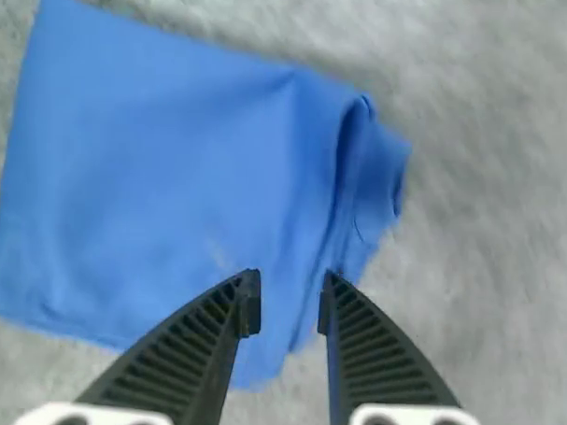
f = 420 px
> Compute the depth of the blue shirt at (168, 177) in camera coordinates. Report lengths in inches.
~7.9 in
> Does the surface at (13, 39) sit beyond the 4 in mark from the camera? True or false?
True
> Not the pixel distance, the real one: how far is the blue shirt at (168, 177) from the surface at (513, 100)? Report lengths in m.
~0.174 m
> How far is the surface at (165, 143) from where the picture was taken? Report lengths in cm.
~19.7 cm
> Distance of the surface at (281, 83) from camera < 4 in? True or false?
False
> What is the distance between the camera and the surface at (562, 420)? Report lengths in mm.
~238 mm
